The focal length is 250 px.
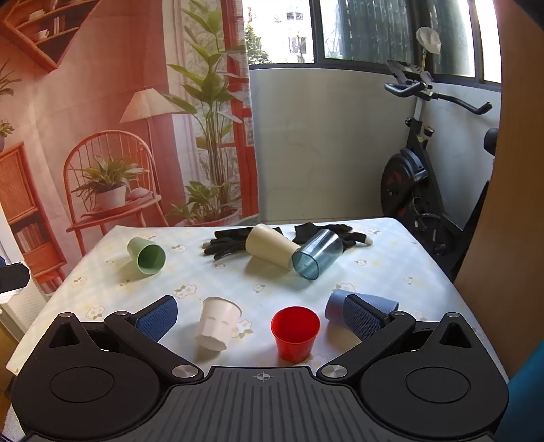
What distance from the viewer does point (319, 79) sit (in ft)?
4.010

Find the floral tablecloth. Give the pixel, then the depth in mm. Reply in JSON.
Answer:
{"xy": [258, 272], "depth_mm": 519}

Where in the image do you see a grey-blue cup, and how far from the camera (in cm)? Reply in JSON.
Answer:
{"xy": [335, 306], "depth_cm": 36.3}

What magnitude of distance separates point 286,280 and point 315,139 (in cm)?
117.2

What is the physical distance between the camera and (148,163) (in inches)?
38.04

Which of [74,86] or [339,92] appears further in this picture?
[339,92]

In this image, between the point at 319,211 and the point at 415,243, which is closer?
the point at 415,243

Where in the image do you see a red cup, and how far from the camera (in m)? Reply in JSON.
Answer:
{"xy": [295, 332], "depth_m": 0.345}

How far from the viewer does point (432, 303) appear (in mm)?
391

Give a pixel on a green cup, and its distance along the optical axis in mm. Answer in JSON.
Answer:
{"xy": [147, 255], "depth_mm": 540}

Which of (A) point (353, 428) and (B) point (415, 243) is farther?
(B) point (415, 243)

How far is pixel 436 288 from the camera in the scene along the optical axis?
41.9 centimetres

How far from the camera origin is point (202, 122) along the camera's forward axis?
3.316 ft

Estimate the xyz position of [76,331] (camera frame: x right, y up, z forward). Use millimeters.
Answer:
(-64, -32, 65)

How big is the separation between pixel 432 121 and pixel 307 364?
148.6 centimetres

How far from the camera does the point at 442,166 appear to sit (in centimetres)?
111.1

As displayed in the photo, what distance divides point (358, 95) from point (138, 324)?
5.178 feet

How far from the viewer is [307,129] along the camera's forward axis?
1.387 m

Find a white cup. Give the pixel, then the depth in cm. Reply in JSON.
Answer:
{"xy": [218, 323], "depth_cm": 34.9}

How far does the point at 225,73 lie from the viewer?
95.2 centimetres

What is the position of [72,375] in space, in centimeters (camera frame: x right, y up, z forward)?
(-4.9, -3.6, 4.4)

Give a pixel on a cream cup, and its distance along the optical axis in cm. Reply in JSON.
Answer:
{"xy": [269, 245], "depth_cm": 51.4}

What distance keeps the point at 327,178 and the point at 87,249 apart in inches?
55.14
